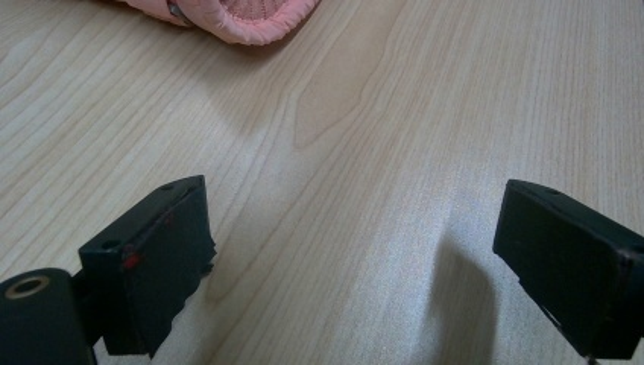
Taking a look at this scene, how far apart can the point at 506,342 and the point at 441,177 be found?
0.055 metres

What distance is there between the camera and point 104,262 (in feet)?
0.186

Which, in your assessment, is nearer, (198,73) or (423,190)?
(423,190)

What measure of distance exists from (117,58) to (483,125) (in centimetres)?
15.5

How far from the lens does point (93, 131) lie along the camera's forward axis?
121mm

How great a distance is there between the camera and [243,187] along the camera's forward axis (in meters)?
0.113

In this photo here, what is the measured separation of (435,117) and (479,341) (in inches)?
3.19

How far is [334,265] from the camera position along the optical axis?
0.101 meters

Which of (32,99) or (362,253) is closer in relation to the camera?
(362,253)

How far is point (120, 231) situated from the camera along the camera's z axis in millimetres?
62

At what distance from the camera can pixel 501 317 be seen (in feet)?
0.316

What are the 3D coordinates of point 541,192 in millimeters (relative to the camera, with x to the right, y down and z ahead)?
(53, 2, 79)

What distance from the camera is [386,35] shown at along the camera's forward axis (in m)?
0.155

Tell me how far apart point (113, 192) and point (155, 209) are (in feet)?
0.169

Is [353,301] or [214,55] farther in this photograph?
[214,55]

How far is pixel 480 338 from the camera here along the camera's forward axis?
0.305 feet

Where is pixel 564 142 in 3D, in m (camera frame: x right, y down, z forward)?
(0.096, -0.016, 0.129)
